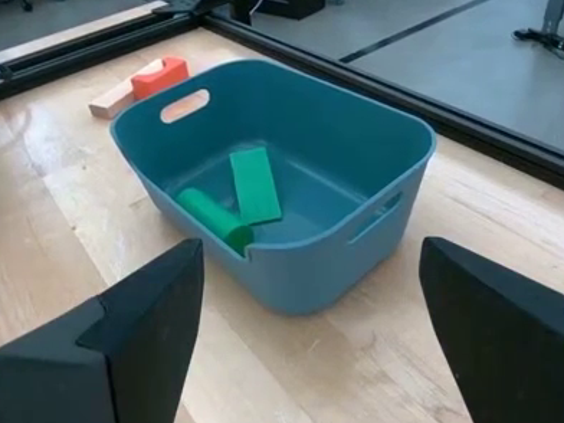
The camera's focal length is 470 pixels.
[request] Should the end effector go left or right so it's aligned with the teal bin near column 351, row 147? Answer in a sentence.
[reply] Measured against the claw, the teal bin near column 351, row 147 lies right.
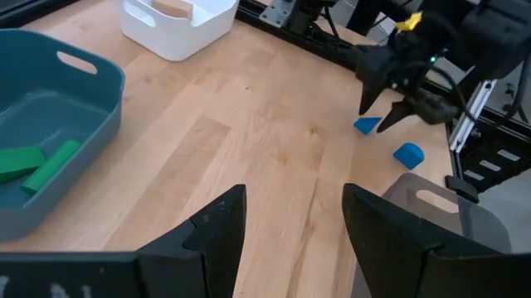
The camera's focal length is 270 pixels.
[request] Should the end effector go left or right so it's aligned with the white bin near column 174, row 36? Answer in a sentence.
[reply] Measured against the claw, the white bin near column 174, row 36 lies left.
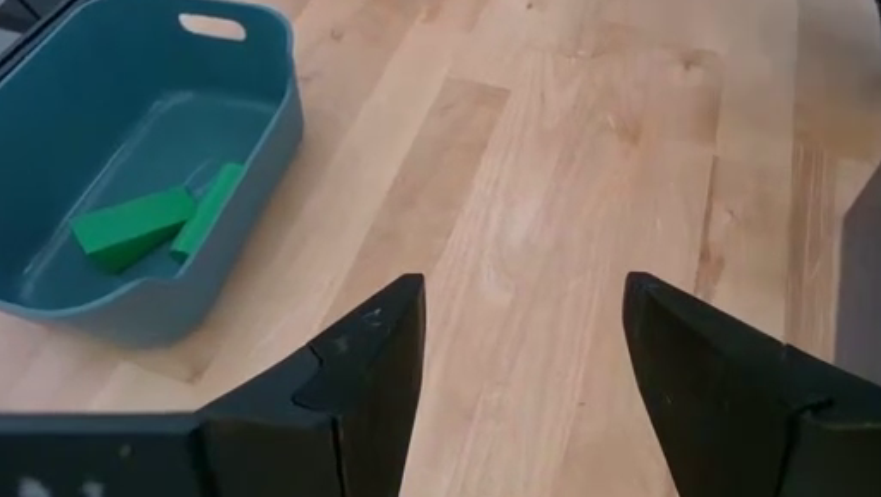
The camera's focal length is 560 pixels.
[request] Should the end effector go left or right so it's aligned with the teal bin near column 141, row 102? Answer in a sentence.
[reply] Measured against the claw, the teal bin near column 141, row 102 lies left.
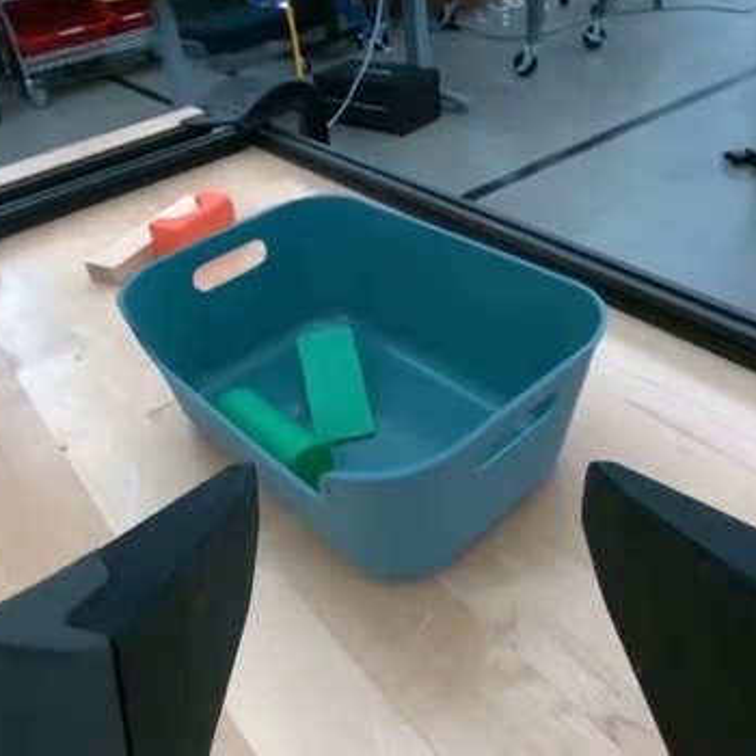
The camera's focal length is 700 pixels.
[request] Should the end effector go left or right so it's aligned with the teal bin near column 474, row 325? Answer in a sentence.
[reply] Measured against the claw, the teal bin near column 474, row 325 lies right.
